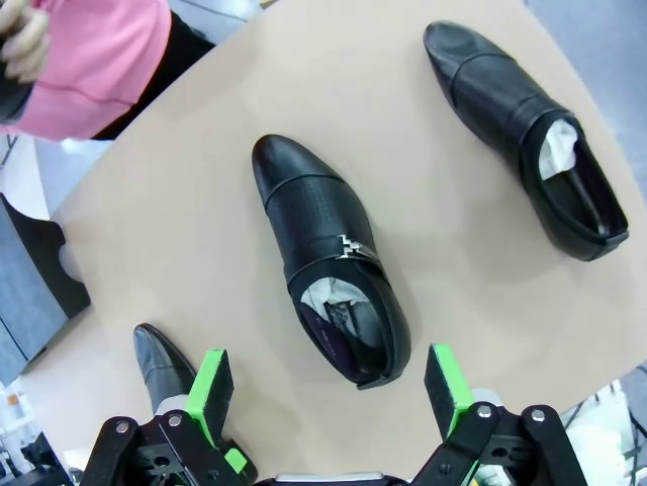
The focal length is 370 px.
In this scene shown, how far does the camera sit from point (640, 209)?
0.288 meters

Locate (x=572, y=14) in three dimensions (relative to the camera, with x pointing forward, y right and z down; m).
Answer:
(0.972, 0.975, -0.927)

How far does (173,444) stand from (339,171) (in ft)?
1.097

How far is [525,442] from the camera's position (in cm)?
8.2

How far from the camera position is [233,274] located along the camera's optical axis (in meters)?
0.428

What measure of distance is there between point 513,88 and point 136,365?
0.590 meters

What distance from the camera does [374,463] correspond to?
0.397 meters

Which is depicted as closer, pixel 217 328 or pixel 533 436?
pixel 533 436

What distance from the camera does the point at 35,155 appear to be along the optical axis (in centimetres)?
184.3

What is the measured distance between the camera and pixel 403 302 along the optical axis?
1.224ft

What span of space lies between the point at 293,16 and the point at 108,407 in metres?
0.670

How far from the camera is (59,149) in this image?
175.9 cm

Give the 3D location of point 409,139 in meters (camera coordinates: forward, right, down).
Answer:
(0.357, 0.088, -0.115)

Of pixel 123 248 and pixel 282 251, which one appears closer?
pixel 282 251

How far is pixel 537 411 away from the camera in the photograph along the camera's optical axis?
8.8cm

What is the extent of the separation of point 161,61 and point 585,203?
724 mm

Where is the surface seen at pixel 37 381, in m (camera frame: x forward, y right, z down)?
(0.605, -0.639, 0.289)

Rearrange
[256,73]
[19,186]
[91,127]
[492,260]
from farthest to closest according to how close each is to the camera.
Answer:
[19,186] > [91,127] > [256,73] > [492,260]

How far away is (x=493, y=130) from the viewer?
28.4cm

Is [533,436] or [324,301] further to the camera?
[324,301]

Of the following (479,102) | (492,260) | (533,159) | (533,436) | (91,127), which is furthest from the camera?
(91,127)

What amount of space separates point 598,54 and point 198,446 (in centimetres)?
161.0

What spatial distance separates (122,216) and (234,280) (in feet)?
0.681
